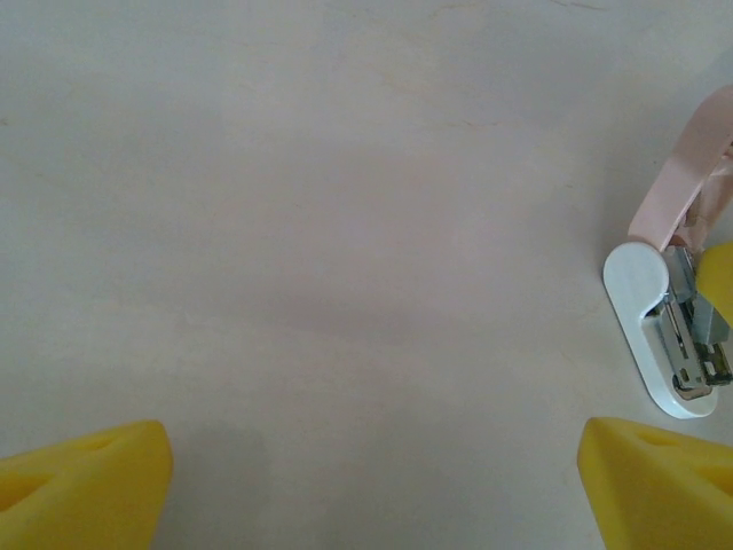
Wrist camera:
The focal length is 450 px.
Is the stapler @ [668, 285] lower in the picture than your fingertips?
no

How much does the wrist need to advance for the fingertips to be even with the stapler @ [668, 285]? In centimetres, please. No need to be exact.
7 cm

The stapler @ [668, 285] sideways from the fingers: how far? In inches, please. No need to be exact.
right 4 in

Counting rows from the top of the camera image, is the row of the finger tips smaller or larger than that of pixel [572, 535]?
smaller

